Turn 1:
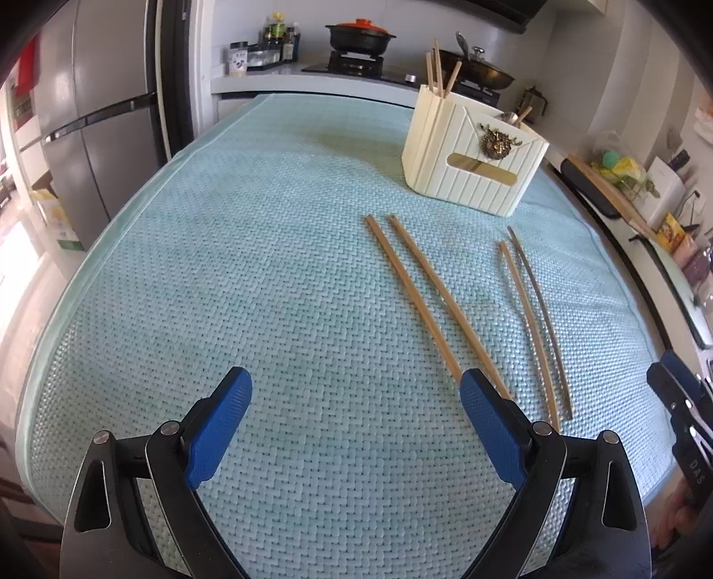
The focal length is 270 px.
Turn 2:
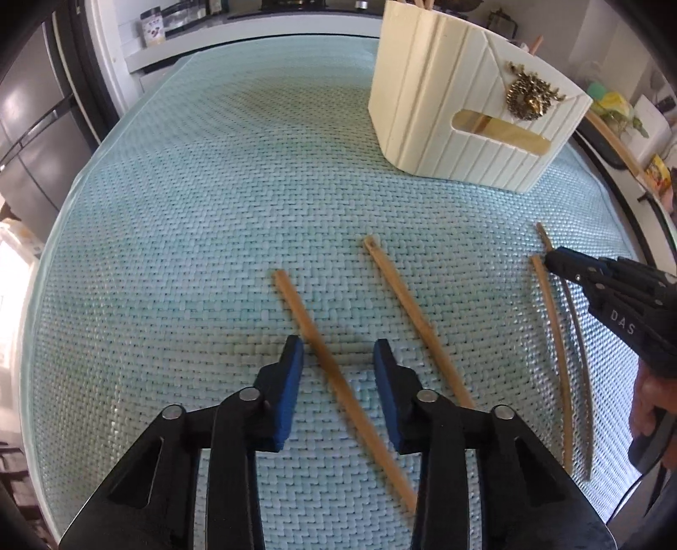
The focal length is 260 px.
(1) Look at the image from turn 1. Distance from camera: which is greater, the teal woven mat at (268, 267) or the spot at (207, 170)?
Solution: The spot at (207, 170).
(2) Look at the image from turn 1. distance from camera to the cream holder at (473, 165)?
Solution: About 26.9 centimetres.
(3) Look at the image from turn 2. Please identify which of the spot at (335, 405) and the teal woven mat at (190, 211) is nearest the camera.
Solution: The spot at (335, 405).
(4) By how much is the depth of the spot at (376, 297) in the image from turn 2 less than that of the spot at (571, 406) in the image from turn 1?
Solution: 2.4 centimetres.
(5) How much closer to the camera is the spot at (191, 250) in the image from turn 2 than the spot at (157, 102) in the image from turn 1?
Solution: 34.4 centimetres.
